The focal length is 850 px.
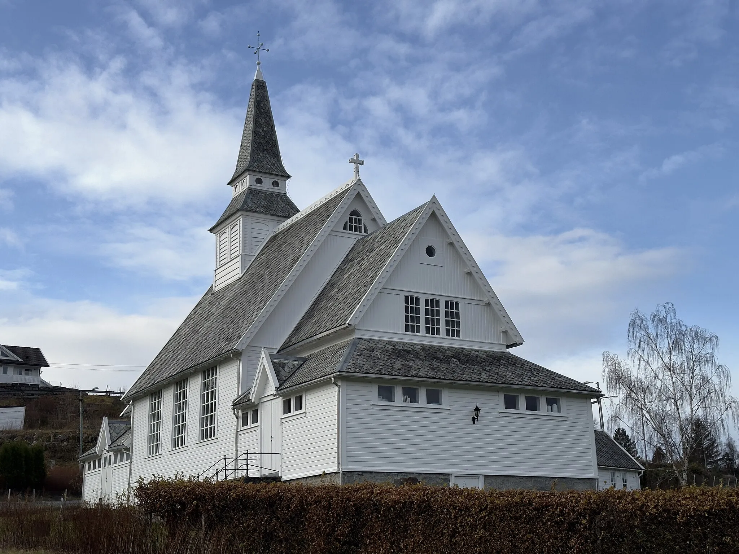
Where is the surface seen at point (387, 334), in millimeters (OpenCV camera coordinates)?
(547, 1799, 26594)

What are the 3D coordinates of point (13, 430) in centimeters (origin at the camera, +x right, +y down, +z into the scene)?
(-2824, 1214, 6744)

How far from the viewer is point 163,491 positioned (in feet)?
65.4

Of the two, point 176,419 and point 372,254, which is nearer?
point 372,254

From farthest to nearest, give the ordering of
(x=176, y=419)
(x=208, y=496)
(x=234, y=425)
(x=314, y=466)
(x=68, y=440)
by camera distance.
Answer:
(x=68, y=440) > (x=176, y=419) > (x=234, y=425) > (x=314, y=466) > (x=208, y=496)

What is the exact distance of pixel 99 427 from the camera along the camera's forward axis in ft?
229

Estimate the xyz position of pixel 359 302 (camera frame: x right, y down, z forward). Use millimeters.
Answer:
(-294, 772, 26203)

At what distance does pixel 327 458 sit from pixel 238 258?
57.3 feet

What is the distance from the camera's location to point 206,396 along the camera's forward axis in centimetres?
3212

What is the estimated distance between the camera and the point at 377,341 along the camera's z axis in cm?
2612

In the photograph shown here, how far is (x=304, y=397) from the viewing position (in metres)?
25.2

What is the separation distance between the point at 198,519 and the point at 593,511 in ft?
32.0

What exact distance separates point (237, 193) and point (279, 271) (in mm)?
11207

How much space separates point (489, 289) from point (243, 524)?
1321 centimetres

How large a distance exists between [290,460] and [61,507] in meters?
6.94

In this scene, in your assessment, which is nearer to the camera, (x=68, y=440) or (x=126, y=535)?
(x=126, y=535)

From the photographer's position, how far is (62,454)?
63.8m

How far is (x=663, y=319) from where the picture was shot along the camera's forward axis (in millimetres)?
44062

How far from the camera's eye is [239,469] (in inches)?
1097

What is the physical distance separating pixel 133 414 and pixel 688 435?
27.0 m

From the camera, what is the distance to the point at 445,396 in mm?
25141

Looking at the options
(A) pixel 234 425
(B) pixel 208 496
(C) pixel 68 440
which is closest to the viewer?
(B) pixel 208 496
